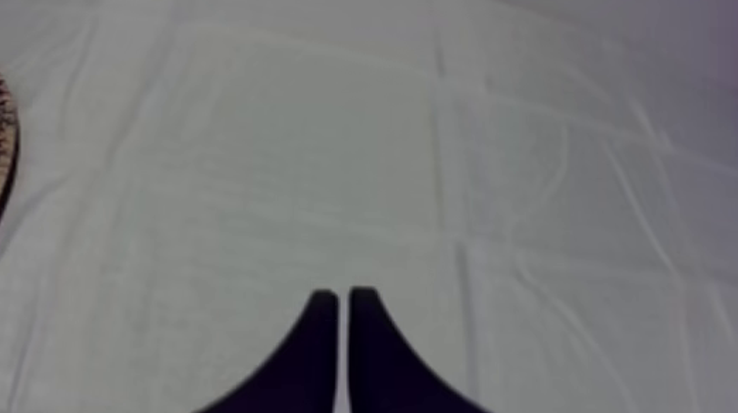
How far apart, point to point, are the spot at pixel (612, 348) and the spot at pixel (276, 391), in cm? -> 31.5 cm
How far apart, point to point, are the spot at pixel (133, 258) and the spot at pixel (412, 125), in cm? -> 23.3 cm
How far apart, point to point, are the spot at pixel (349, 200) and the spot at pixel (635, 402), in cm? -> 22.8 cm
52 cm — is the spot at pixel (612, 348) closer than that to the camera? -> yes
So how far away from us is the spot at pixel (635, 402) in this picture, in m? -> 0.302 m from the camera.
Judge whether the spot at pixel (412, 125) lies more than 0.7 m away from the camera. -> no
